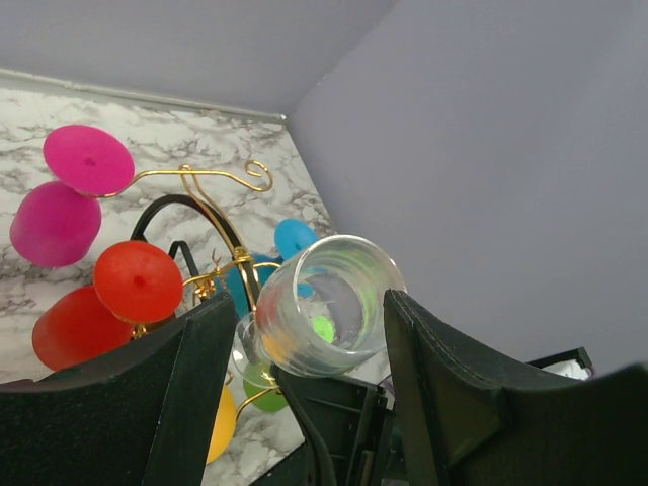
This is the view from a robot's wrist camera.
point column 296, row 338 vs point column 223, row 37 farther: Point column 223, row 37
point column 512, row 301 distance to camera: 0.825 meters
point column 188, row 381 depth from viewpoint: 0.096 meters
measured distance point column 188, row 381 to point column 540, row 439: 0.077 meters
